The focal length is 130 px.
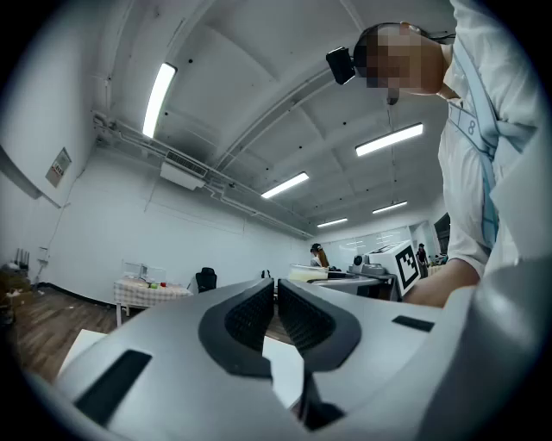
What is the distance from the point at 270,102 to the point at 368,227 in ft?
18.750

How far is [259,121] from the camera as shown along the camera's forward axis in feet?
6.071

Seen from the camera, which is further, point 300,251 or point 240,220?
point 300,251

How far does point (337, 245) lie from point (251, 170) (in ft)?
16.016

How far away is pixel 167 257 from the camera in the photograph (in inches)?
86.96

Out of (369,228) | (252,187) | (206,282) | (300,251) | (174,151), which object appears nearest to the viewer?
(174,151)

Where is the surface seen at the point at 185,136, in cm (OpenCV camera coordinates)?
(-183.0, -166.9, 204.3)

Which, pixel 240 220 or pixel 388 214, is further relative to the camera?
pixel 388 214

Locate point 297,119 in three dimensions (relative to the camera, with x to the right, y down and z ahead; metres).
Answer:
(0.401, -1.888, 2.083)

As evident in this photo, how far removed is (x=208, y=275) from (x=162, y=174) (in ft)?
8.051

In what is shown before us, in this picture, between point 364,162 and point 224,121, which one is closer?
point 224,121

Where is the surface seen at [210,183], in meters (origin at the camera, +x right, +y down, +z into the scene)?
(-1.535, -0.843, 2.788)

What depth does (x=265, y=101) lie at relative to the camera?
1.606 m

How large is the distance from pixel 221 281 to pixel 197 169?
8.866 feet

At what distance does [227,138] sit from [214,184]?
3.752 feet

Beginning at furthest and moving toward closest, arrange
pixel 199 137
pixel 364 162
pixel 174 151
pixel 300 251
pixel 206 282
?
pixel 300 251, pixel 364 162, pixel 206 282, pixel 199 137, pixel 174 151

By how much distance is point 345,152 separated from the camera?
9.406 feet

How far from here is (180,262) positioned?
2.394 metres

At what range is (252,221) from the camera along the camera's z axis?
432.6cm

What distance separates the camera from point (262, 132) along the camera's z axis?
216.0 cm

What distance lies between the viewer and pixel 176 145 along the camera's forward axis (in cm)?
218.1

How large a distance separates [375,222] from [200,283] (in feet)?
21.292

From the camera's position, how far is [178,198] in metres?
2.667
